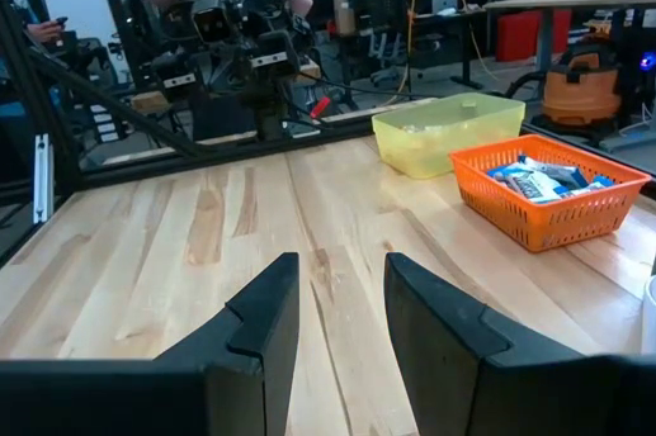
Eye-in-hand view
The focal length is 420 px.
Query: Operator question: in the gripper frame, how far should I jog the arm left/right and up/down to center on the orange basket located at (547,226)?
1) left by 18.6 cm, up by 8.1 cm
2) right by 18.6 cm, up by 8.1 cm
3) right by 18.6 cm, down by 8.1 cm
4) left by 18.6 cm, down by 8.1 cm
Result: 3
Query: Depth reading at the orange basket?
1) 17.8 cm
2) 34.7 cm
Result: 2
